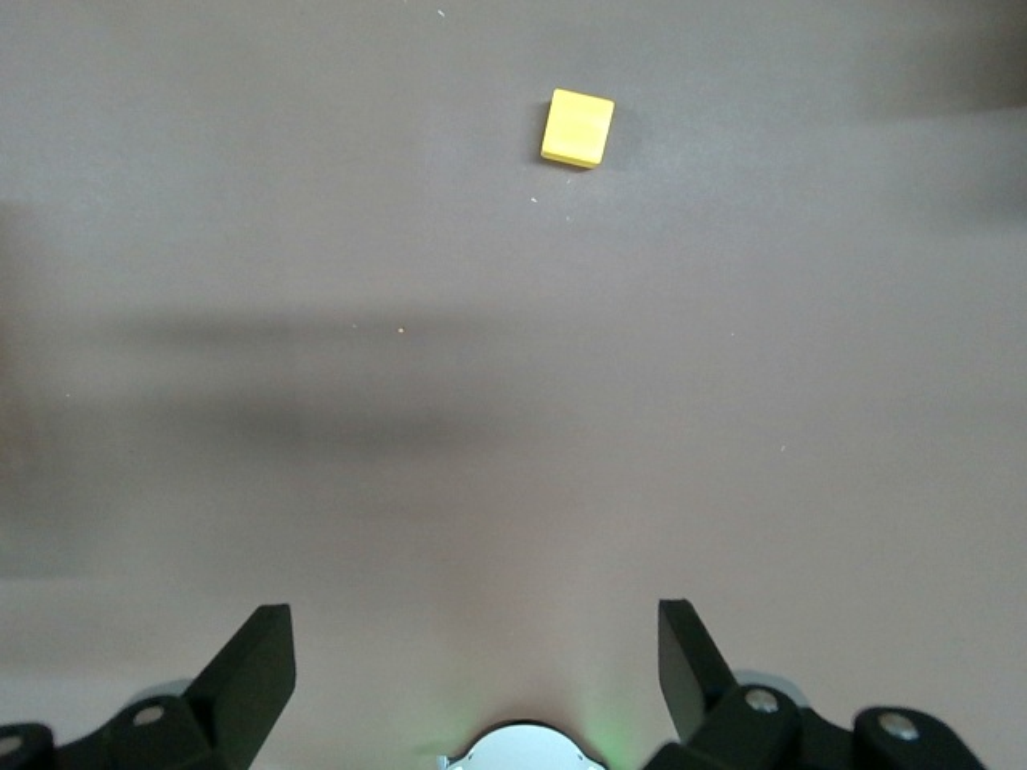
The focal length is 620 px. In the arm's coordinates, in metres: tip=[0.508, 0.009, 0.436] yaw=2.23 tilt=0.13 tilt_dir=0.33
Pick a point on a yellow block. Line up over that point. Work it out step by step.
Yellow block: pixel (578, 127)
Going straight down, the gripper lands at: (520, 340)
Error right in the image: about 0.051 m
Error up in the image: about 0.183 m
Image right, in the arm's axes = (cos(yaw), sin(yaw)) = (cos(2.23), sin(2.23)) = (-0.612, 0.790)
Image up, in the arm's axes = (-sin(yaw), cos(yaw)) = (-0.790, -0.612)
Move = error right * image right + error up * image up = 0.051 * (-0.612, 0.790) + 0.183 * (-0.790, -0.612) = (-0.176, -0.072) m
New position = tip + move = (0.508, 0.009) + (-0.176, -0.072) = (0.332, -0.063) m
Distance to move = sqrt((-0.176)^2 + (-0.072)^2) = 0.190 m
Lined up already (within 0.02 m)? 0.190 >= 0.02, so no
